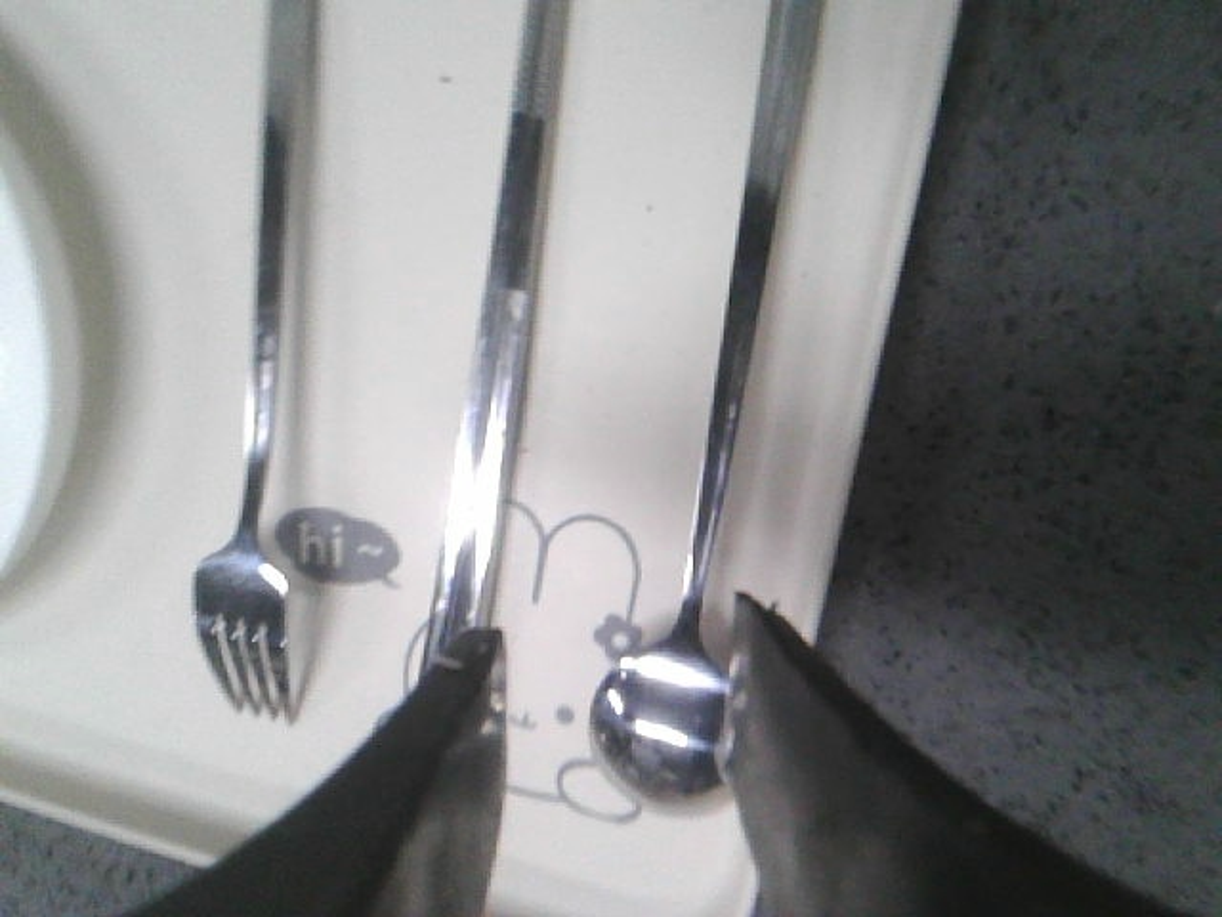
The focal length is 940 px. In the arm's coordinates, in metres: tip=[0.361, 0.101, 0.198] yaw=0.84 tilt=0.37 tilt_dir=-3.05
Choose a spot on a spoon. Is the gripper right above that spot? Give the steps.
Spoon: at (659, 705)
Spot straight below the gripper: (737, 536)
Offset right in the image: about -0.018 m
Offset up in the image: about -0.039 m
Image right, in the arm's axes = (cos(yaw), sin(yaw)) = (cos(0.84), sin(0.84)) = (0.667, 0.745)
Image up, in the arm's axes = (-sin(yaw), cos(yaw)) = (-0.745, 0.667)
Move = offset right * image right + offset up * image up = -0.018 * (0.667, 0.745) + (-0.039) * (-0.745, 0.667) = (0.017, -0.039) m
Target = tip + move = (0.361, 0.101) + (0.017, -0.039) = (0.378, 0.062) m
Distance to move = sqrt(0.017^2 + (-0.039)^2) = 0.043 m
Lined up (within 0.02 m)? 0.043 >= 0.02, so no
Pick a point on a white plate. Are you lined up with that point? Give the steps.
White plate: at (125, 744)
Spot straight below the gripper: (737, 536)
Offset right in the image: about -0.158 m
Offset up in the image: about -0.058 m
Image right, in the arm's axes = (cos(yaw), sin(yaw)) = (cos(0.84), sin(0.84)) = (0.667, 0.745)
Image up, in the arm's axes = (-sin(yaw), cos(yaw)) = (-0.745, 0.667)
Move = offset right * image right + offset up * image up = -0.158 * (0.667, 0.745) + (-0.058) * (-0.745, 0.667) = (-0.062, -0.156) m
Target = tip + move = (0.361, 0.101) + (-0.062, -0.156) = (0.299, -0.055) m
Distance to move = sqrt((-0.062)^2 + (-0.156)^2) = 0.168 m
Lined up (within 0.02 m)? 0.168 >= 0.02, so no
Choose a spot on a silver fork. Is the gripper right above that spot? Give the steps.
Silver fork: at (239, 583)
Spot straight below the gripper: (737, 536)
Offset right in the image: about -0.115 m
Offset up in the image: about -0.011 m
Image right, in the arm's axes = (cos(yaw), sin(yaw)) = (cos(0.84), sin(0.84)) = (0.667, 0.745)
Image up, in the arm's axes = (-sin(yaw), cos(yaw)) = (-0.745, 0.667)
Move = offset right * image right + offset up * image up = -0.115 * (0.667, 0.745) + (-0.011) * (-0.745, 0.667) = (-0.069, -0.093) m
Target = tip + move = (0.361, 0.101) + (-0.069, -0.093) = (0.292, 0.008) m
Distance to move = sqrt((-0.069)^2 + (-0.093)^2) = 0.116 m
Lined up (within 0.02 m)? 0.116 >= 0.02, so no
